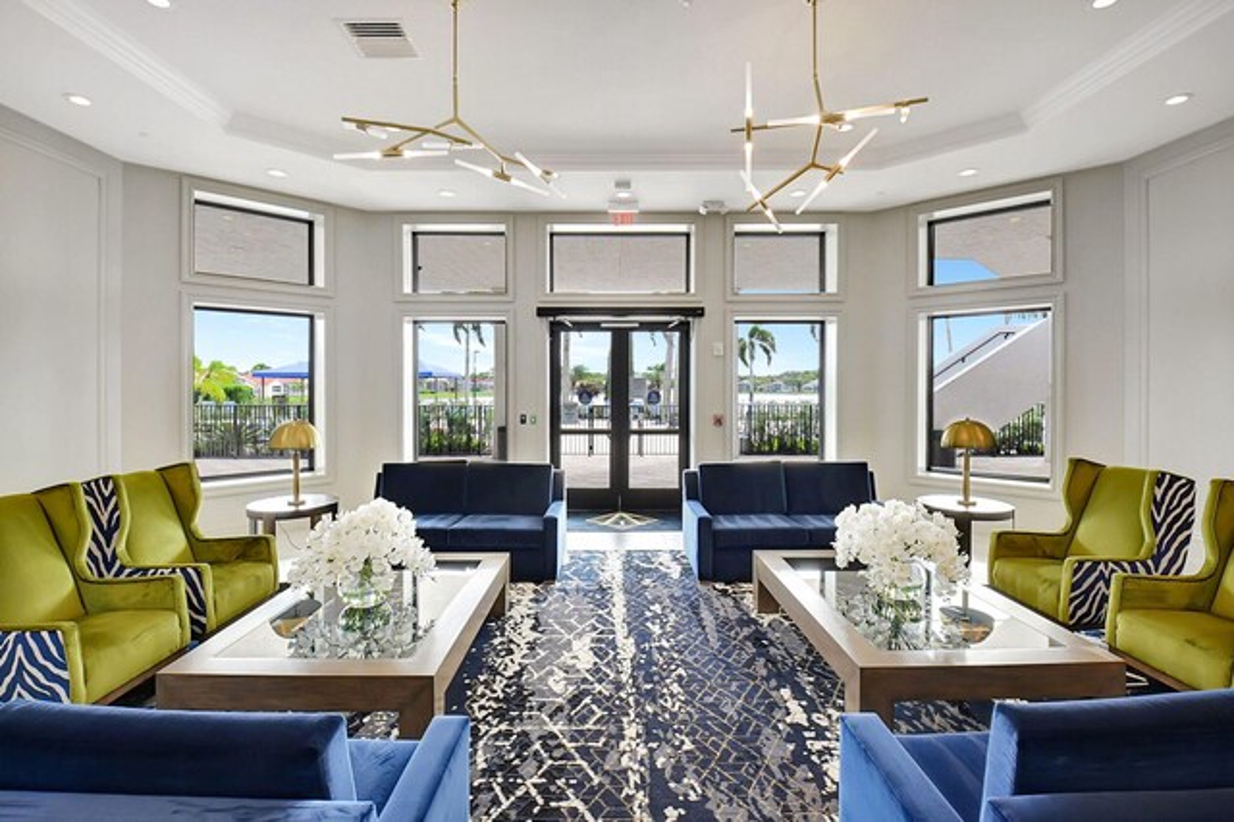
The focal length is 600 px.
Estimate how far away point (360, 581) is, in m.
2.770
